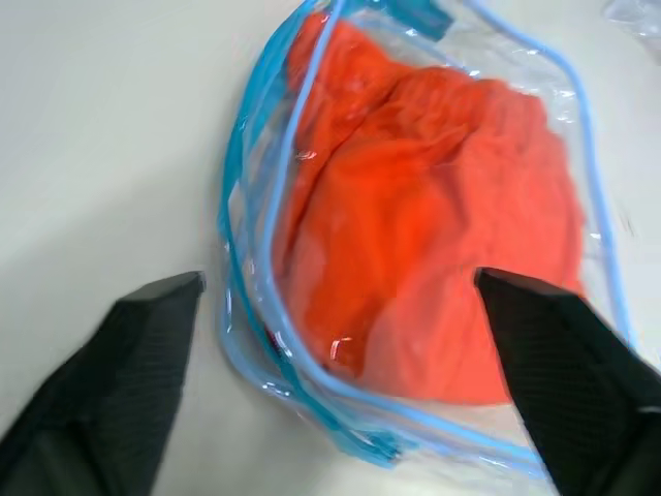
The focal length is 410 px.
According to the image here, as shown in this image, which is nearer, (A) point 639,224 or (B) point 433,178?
(B) point 433,178

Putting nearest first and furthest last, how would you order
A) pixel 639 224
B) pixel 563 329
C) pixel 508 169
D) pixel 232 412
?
pixel 563 329
pixel 232 412
pixel 508 169
pixel 639 224

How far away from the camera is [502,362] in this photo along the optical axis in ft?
0.29

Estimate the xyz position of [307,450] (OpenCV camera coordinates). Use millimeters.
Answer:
(-6, 68, 135)

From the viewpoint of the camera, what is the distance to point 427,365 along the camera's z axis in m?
0.13

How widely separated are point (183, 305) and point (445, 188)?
11.3 centimetres

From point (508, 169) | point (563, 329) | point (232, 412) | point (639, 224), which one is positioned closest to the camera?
point (563, 329)

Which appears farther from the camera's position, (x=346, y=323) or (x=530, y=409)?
(x=346, y=323)

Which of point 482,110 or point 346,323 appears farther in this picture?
point 482,110

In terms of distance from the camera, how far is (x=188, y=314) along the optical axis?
0.302ft

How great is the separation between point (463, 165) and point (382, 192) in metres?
0.04

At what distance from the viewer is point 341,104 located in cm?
17.2

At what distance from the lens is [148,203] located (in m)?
0.16

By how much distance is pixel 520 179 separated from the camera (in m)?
0.18

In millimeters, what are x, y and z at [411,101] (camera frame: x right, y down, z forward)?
(39, -65, 180)

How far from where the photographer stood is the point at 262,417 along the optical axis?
0.13 metres

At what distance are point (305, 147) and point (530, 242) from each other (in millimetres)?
102

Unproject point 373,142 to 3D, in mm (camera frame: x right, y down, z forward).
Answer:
(19, -42, 160)

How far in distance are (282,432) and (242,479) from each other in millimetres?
19

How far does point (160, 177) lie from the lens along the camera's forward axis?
16.9cm

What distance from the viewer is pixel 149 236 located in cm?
15.4

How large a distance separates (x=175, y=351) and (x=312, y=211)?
0.08 metres

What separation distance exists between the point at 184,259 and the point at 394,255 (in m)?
0.08
